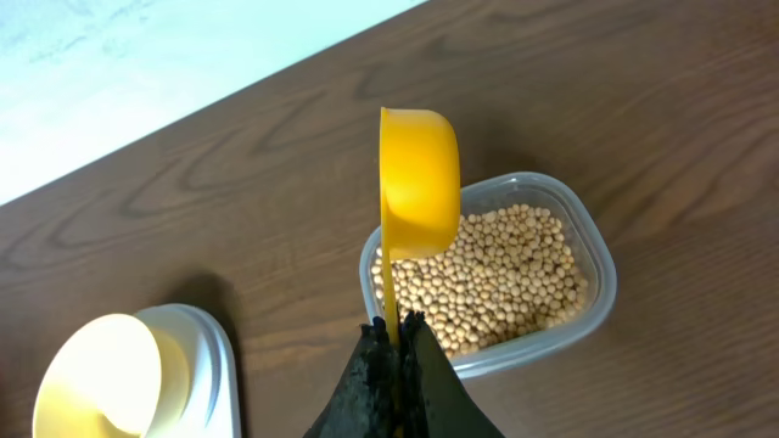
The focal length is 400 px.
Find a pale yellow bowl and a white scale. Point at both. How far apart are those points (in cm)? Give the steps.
Pale yellow bowl: pixel (115, 387), depth ≈ 33.8 cm
White scale: pixel (209, 420), depth ≈ 32.4 cm
Offset in the image plane ≈ 9.1 cm
Depth offset = 33.8 - 32.4 = 1.4 cm
Total distance = √(offset in the image plane² + depth offset²) = √(9.1² + 1.4²) = 9.2 cm
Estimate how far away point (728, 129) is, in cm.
32.3
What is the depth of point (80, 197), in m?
0.519
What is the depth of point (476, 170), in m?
0.371
